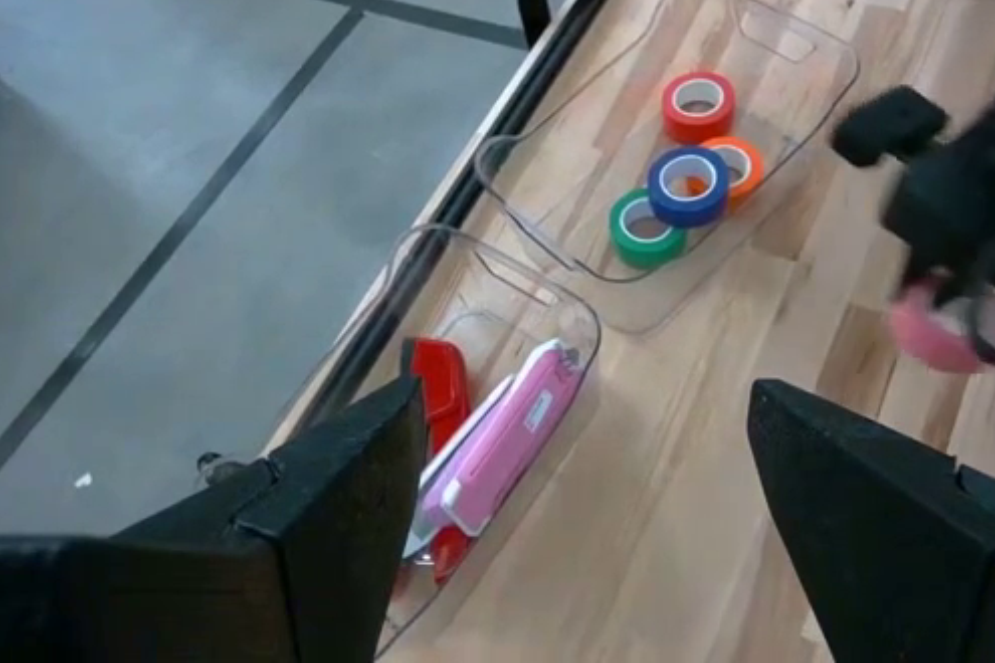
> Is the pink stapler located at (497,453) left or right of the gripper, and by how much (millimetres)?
31 mm left, more or less.
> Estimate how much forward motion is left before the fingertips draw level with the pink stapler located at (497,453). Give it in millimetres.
Close to 237 mm.
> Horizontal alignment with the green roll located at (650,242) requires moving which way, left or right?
Should be right.
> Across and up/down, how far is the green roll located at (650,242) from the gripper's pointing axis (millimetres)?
It's 81 mm right and 70 mm down.
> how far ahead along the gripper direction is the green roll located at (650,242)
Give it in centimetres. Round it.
40 cm ahead.
